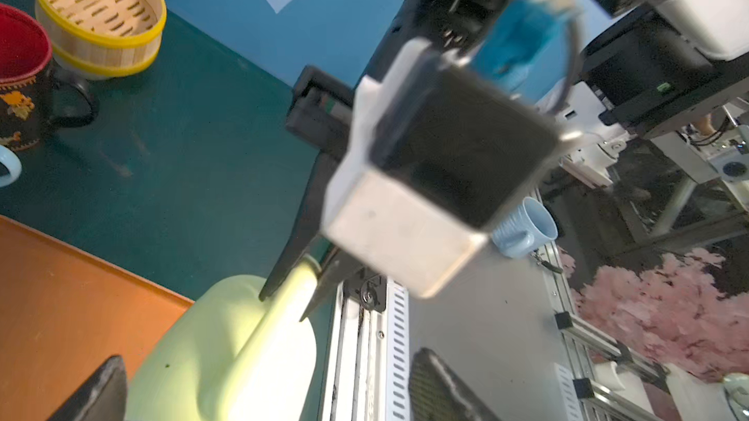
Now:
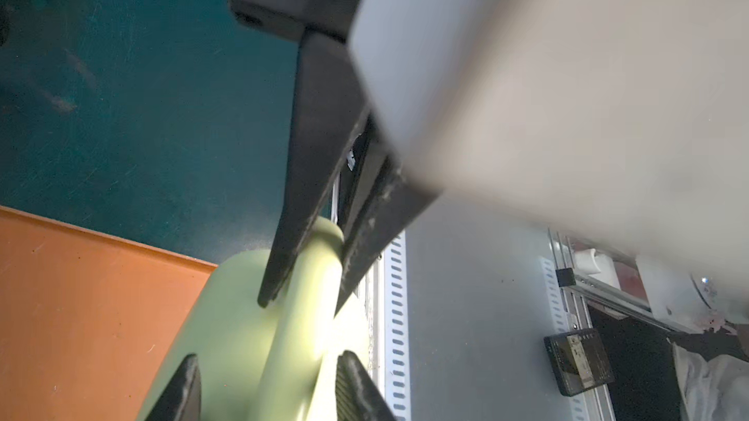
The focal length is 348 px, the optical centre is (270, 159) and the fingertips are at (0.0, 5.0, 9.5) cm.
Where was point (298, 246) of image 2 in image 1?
[292, 265]
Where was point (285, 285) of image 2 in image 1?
[278, 289]
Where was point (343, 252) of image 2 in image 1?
[318, 277]
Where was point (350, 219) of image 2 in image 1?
[326, 260]
